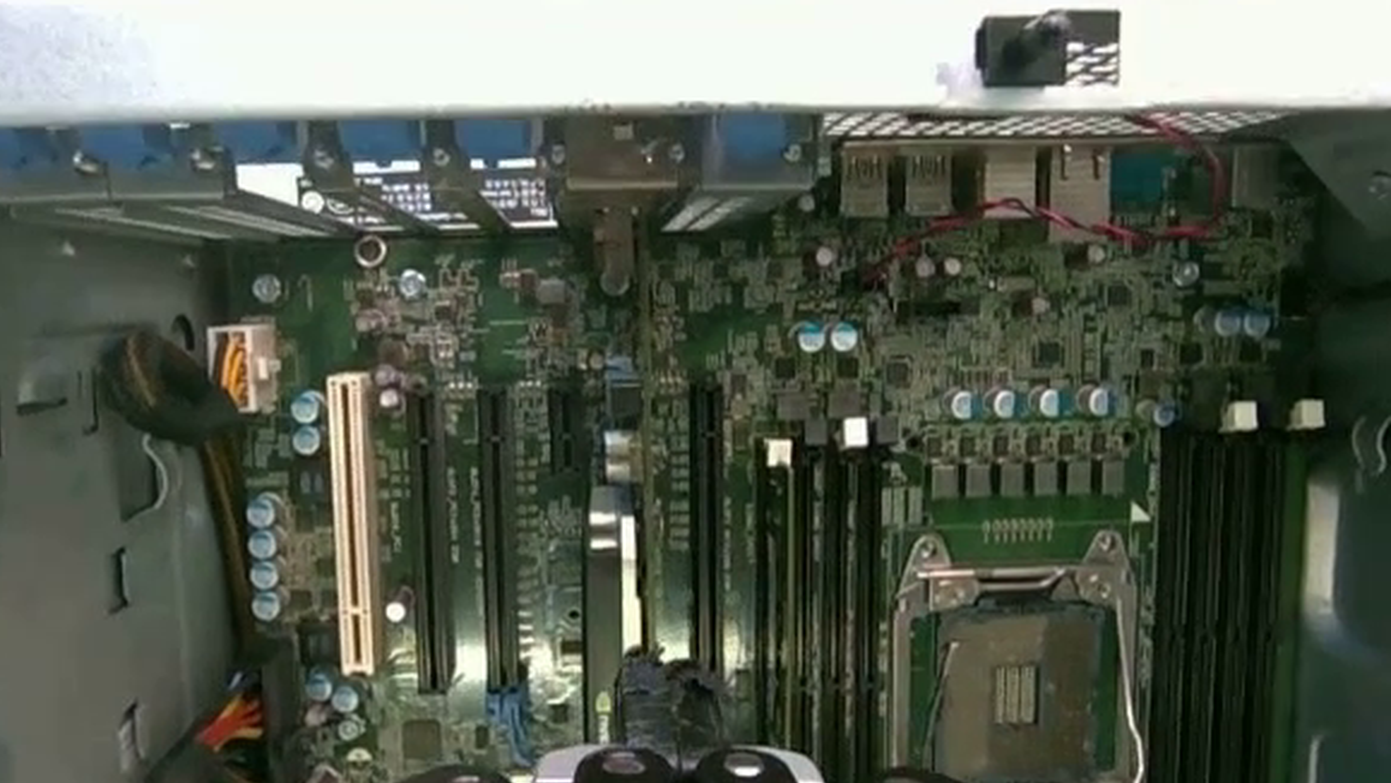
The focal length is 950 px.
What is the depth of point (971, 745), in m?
0.29
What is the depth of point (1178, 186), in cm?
27.4
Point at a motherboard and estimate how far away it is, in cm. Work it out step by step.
Location: (887, 450)
Edges: (249, 493), (1298, 501)
Size in the image = √((1298 − 249)² + (501 − 493)²) = 1049 px
Real size ≈ 31.9 cm
Depth = focal length × real size ÷ size in the image = 950 × 31.9 ÷ 1049 = 28.9 cm
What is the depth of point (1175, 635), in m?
0.29
